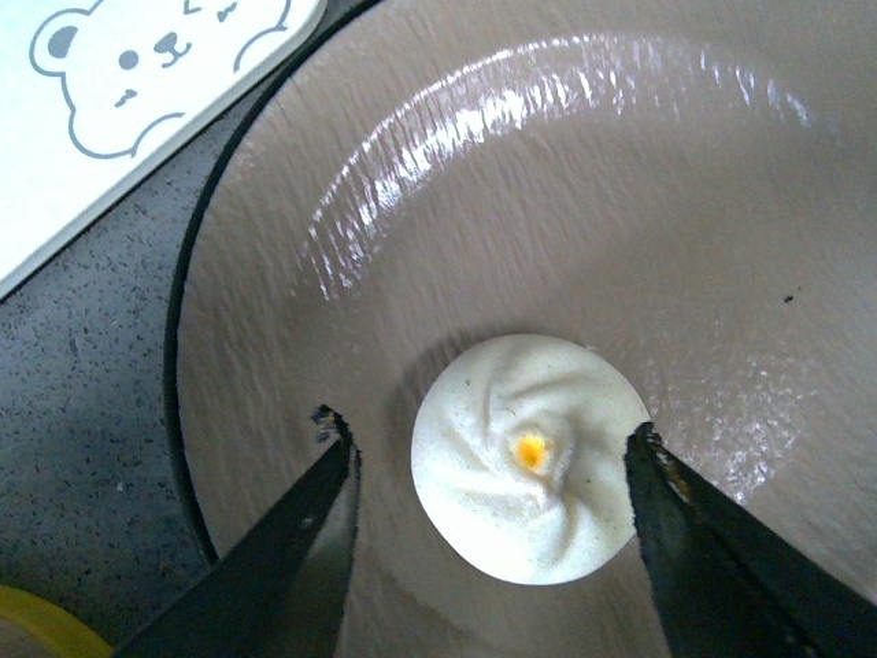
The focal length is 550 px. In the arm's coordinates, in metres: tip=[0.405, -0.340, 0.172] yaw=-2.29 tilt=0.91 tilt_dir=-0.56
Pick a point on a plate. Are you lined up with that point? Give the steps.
Plate: pixel (635, 181)
Going straight down, the gripper lands at: (491, 462)
Offset right in the picture ≈ 0.040 m
Offset up in the picture ≈ 0.082 m
Picture right, in the arm's axes = (cos(yaw), sin(yaw)) = (cos(-2.29), sin(-2.29)) = (-0.659, -0.752)
Picture up, in the arm's axes = (-sin(yaw), cos(yaw)) = (0.752, -0.659)
Move = offset right · picture right + offset up · picture up = 0.040 · (-0.659, -0.752) + 0.082 · (0.752, -0.659) = (0.035, -0.084) m
New position = tip + move = (0.405, -0.340) + (0.035, -0.084) = (0.440, -0.424) m
Distance to move = √(0.035² + (-0.084)²) = 0.091 m
Lined up (within 0.02 m)? 0.091 ≥ 0.02, so no
